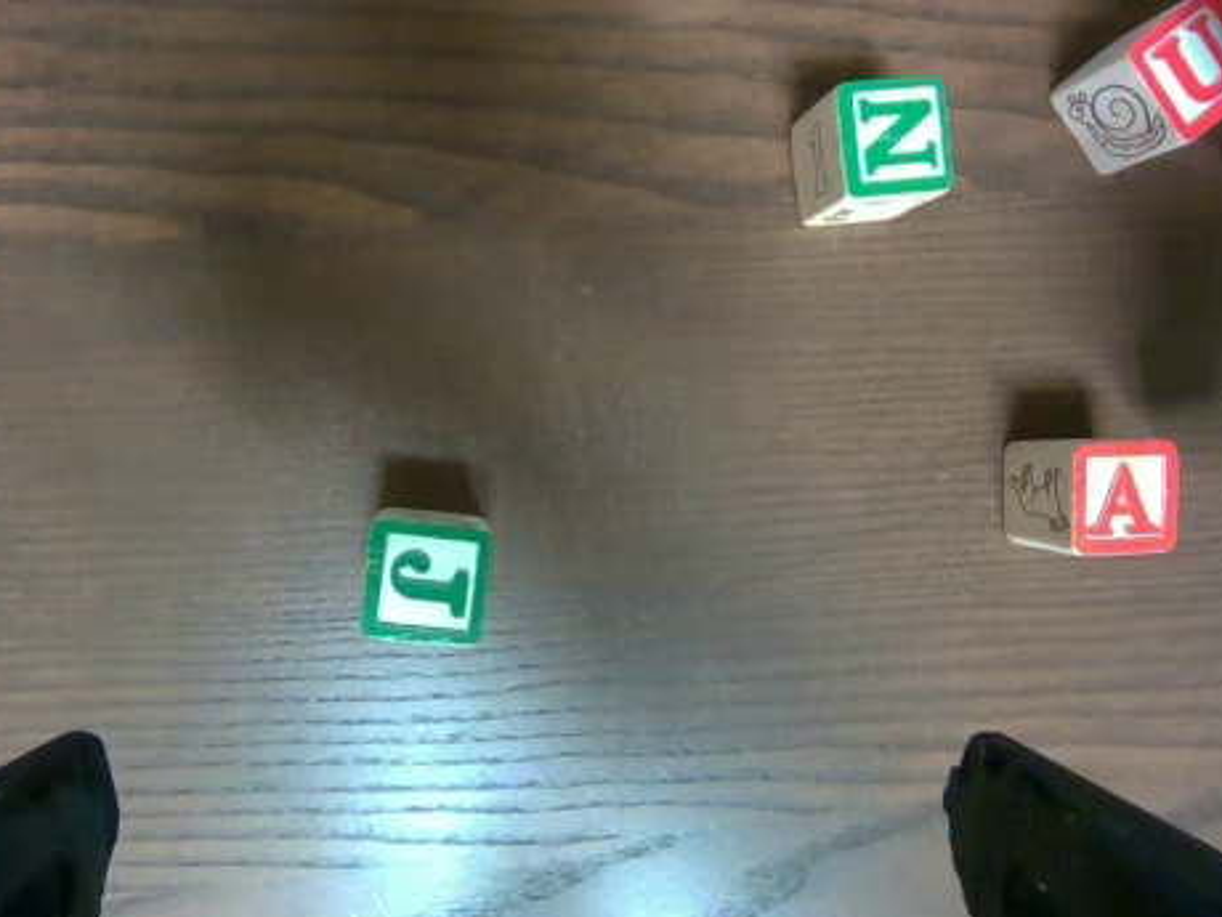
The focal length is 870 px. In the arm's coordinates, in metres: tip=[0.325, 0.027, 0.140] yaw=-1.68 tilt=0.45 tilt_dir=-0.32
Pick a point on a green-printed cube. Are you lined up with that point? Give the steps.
Green-printed cube: pixel (426, 572)
Going straight down, the gripper lands at: (473, 607)
Error right in the picture ≈ -0.012 m
Error up in the picture ≈ 0.008 m
Picture right, in the arm's axes = (cos(yaw), sin(yaw)) = (cos(-1.68), sin(-1.68)) = (-0.109, -0.994)
Picture up, in the arm's axes = (-sin(yaw), cos(yaw)) = (0.994, -0.109)
Move = error right × picture right + error up × picture up = -0.012 × (-0.109, -0.994) + 0.008 × (0.994, -0.109) = (0.009, 0.011) m
Target = tip + move = (0.325, 0.027) + (0.009, 0.011) = (0.334, 0.038) m
Distance to move = √(0.009² + 0.011²) = 0.014 m
Lined up (within 0.02 m)? 0.014 < 0.02, so yes
